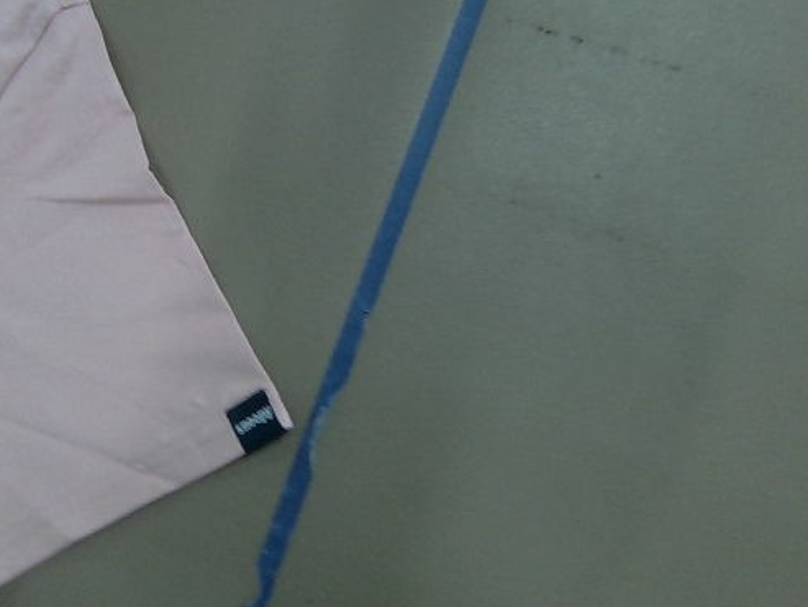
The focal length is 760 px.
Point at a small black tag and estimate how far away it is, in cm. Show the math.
Location: (256, 419)
Edges: (244, 403), (267, 443)
Apparent span = √((267 − 244)² + (443 − 403)²) = 46 px
Actual span ≈ 1.9 cm
Distance from the camera = focal length × actual span ÷ apparent span = 760 × 1.9 ÷ 46 = 31.4 cm
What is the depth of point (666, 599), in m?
0.296
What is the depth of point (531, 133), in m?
0.330
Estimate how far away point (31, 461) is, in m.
0.328
